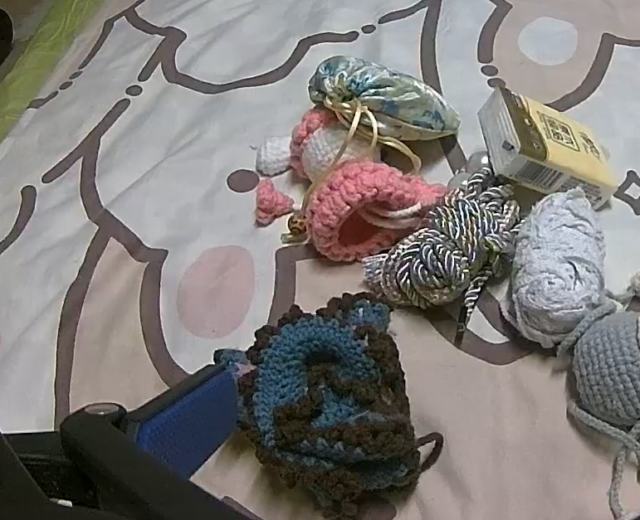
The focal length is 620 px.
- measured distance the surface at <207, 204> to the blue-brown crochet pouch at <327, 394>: 17.4 centimeters
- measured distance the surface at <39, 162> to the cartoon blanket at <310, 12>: 24.9 centimeters
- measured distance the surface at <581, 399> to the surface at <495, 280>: 8.1 centimeters
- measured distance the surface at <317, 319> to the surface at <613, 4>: 39.3 centimeters
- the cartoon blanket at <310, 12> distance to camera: 48.8 centimeters
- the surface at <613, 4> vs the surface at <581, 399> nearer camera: The surface at <581, 399>
